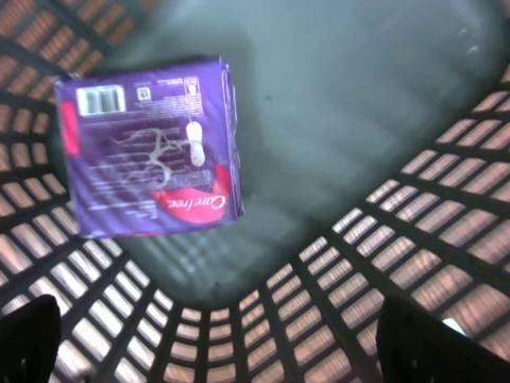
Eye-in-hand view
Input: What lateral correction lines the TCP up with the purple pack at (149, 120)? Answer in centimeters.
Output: 4.4 cm left.
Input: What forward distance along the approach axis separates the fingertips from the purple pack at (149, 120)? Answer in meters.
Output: 0.169 m.
